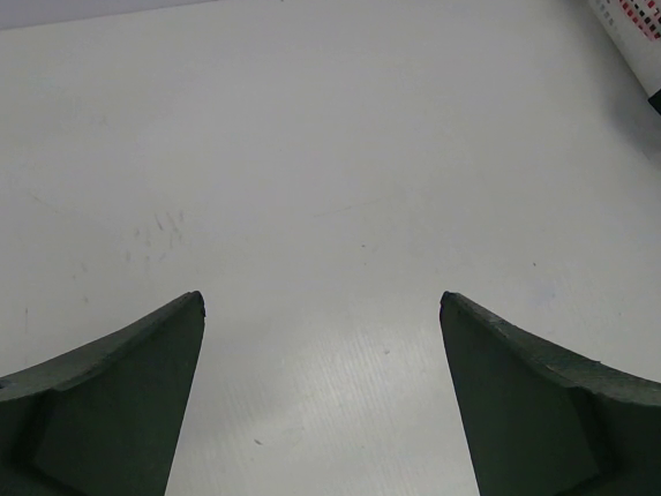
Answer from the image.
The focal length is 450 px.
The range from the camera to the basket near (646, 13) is 50 centimeters.
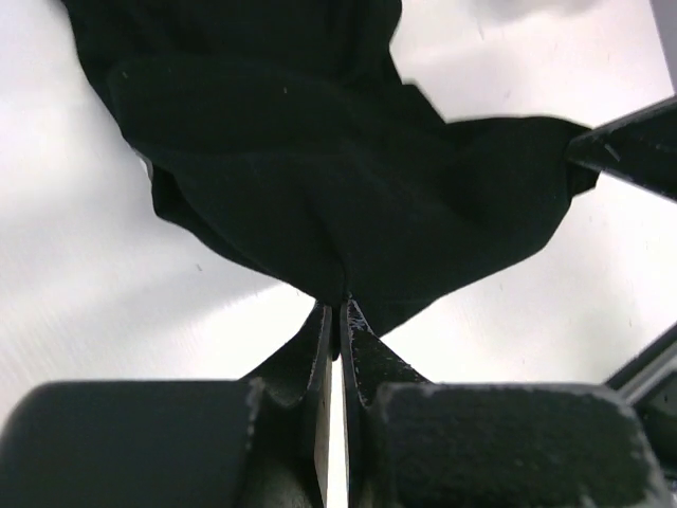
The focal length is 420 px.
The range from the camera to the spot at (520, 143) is 24 centimeters.
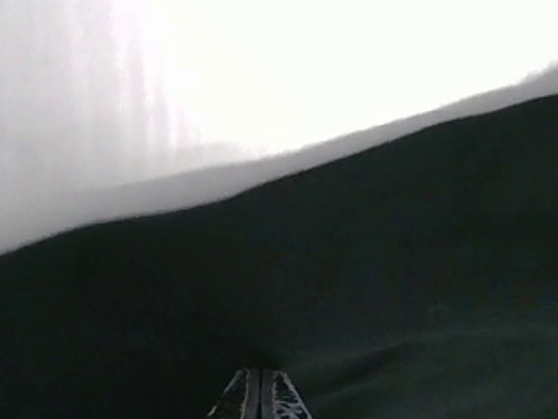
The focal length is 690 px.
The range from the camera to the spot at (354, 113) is 14 centimeters.
